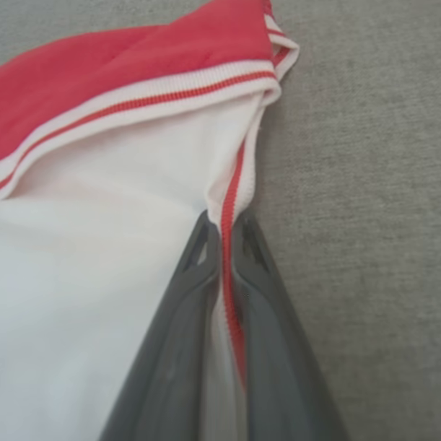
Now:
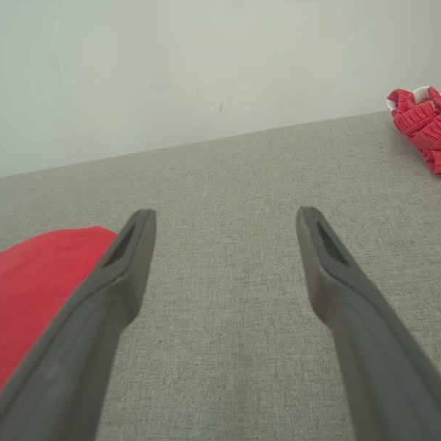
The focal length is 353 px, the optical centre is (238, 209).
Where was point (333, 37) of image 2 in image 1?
out of view
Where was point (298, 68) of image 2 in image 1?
out of view
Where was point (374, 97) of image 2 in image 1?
out of view
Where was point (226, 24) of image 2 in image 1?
out of view
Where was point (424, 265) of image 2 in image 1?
[365, 107]
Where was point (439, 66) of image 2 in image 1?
out of view
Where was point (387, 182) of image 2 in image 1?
out of view
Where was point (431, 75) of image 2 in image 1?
out of view
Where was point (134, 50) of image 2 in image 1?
out of view
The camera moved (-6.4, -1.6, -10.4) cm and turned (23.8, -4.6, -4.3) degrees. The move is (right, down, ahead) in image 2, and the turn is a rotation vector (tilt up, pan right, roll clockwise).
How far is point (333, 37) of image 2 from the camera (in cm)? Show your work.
In image 1: out of view, so can't triangulate
Estimated depth: about 55.0 cm
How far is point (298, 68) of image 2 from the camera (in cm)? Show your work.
In image 1: out of view, so can't triangulate
Estimated depth: about 57.8 cm
